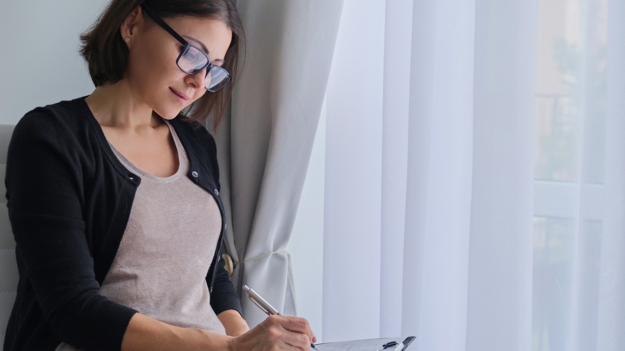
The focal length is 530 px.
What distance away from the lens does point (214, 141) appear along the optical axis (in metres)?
1.39

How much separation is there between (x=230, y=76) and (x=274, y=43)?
0.17 metres

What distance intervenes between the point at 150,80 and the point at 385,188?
0.57 metres

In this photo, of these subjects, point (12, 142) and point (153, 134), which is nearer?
point (12, 142)

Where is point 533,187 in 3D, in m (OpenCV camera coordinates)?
(0.43, 0.02, 1.03)

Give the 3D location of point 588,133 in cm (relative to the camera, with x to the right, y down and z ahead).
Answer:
(51, -8, 97)

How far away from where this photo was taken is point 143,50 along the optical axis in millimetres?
1093

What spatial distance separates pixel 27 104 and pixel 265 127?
64 centimetres

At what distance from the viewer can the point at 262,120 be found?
4.64ft

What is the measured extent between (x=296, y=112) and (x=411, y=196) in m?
0.37

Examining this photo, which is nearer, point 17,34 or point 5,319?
point 5,319

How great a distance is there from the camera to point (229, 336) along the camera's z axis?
1.01m

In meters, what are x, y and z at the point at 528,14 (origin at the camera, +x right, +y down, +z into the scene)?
(0.41, -0.31, 1.02)

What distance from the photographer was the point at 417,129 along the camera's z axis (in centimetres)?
115

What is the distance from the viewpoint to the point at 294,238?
63.6 inches

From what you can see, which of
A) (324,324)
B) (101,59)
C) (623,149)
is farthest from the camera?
(324,324)

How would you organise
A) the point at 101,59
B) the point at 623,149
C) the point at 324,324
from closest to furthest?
the point at 623,149, the point at 101,59, the point at 324,324

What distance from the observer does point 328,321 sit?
53.6 inches

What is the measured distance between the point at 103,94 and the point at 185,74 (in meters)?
0.18

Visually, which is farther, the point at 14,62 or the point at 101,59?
the point at 14,62

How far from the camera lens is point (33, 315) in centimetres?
94

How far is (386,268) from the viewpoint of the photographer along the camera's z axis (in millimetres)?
1226

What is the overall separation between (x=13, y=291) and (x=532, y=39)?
113 centimetres
